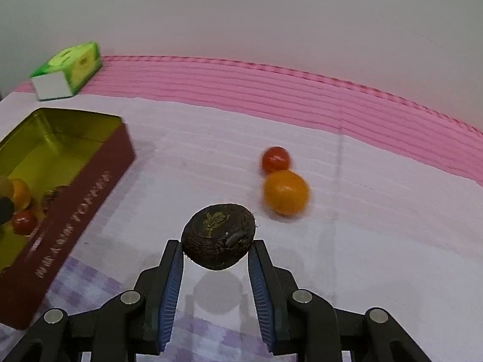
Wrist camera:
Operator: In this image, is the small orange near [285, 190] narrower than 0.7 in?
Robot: No.
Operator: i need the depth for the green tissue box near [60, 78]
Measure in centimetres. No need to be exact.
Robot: ~38 cm.
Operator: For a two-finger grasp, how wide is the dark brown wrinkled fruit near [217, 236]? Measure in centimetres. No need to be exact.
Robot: ~3 cm.
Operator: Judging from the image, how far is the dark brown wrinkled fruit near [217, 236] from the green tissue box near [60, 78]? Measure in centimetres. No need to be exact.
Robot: ~44 cm.
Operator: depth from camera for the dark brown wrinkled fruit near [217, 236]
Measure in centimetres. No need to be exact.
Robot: ~11 cm.
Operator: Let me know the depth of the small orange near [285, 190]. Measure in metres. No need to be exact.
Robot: ~0.21 m.
